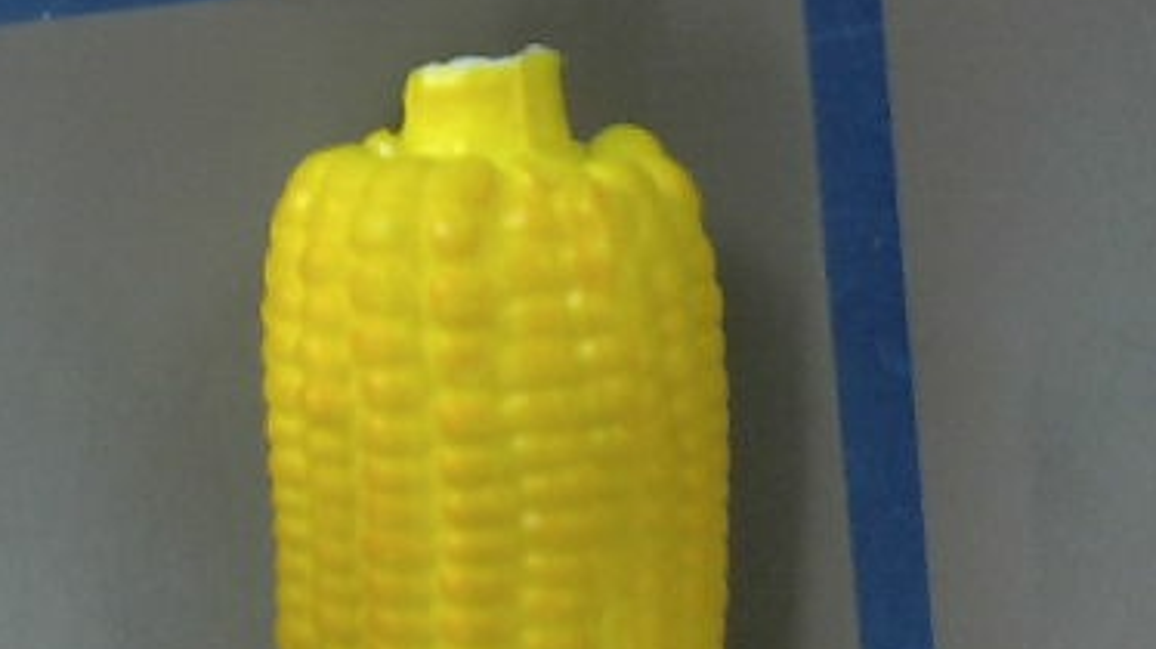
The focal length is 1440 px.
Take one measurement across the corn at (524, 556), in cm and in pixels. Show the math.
Actual size: about 4.8 cm
Endpoints: (279, 556), (724, 556)
Size in pixels = 724 - 279 = 445 px
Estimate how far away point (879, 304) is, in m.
0.184
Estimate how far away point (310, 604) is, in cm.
15.3
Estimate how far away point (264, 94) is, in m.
0.178
